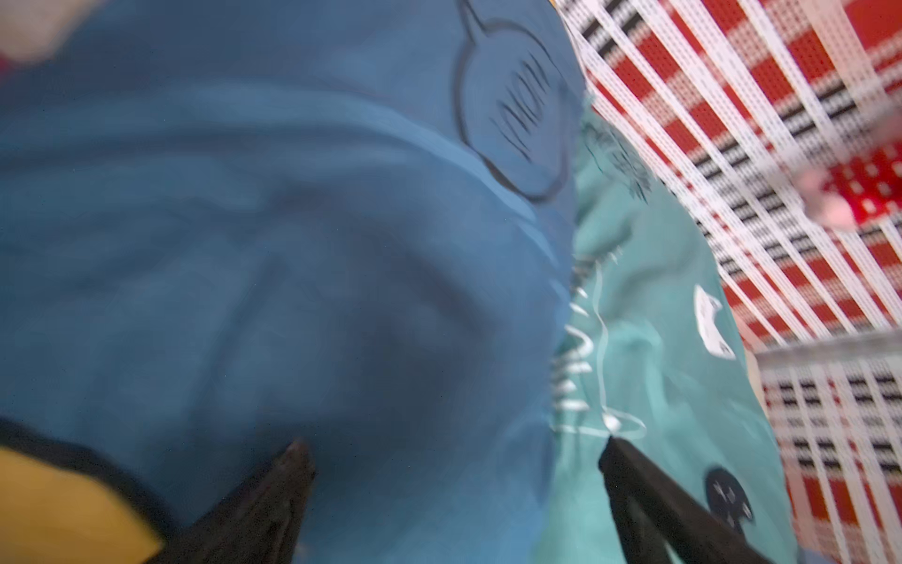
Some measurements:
Query: The teal pillowcase near (659, 340) within 390 mm of the fingers' ends? (Y/N)
Result: Y
